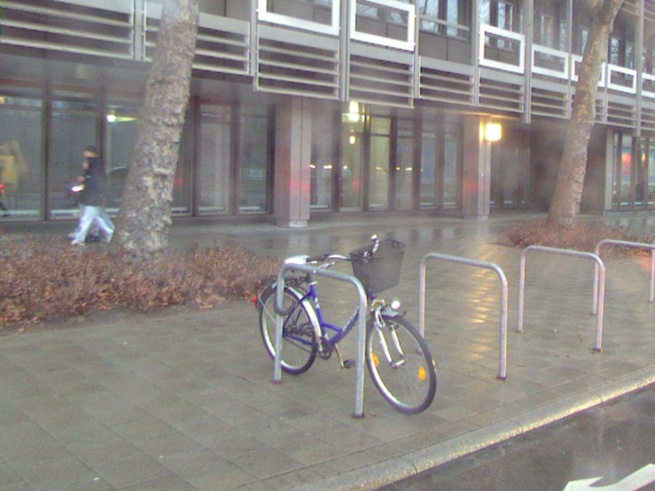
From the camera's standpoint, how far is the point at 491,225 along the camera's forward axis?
19404mm

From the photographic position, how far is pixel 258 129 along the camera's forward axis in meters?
23.2

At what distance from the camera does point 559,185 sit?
50.3 feet

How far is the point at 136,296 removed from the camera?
7.11 m

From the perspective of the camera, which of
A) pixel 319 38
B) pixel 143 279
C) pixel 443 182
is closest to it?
pixel 143 279

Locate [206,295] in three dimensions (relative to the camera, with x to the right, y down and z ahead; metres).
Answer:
(-1.32, 0.53, 7.88)

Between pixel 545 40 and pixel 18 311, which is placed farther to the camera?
pixel 545 40

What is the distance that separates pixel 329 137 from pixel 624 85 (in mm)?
11099

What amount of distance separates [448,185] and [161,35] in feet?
67.1

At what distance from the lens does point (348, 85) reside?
618 inches

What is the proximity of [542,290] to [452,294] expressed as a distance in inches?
53.6

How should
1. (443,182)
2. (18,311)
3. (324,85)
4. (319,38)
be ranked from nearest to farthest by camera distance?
(18,311), (319,38), (324,85), (443,182)

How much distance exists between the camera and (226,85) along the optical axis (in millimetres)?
16009

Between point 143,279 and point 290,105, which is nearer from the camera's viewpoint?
point 143,279

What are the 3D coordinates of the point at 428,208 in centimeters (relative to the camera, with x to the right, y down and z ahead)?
(352, -125, 2437)

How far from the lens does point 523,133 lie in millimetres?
27910

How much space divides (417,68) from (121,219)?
10.7 meters

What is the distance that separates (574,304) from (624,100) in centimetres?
1881

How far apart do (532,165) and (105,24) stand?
19926mm

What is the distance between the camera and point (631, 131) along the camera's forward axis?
29.1 meters

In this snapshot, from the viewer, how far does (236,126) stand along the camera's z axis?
2327 cm

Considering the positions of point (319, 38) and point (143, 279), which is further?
point (319, 38)

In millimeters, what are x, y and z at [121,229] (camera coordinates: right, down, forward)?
(-2461, -194, 8542)
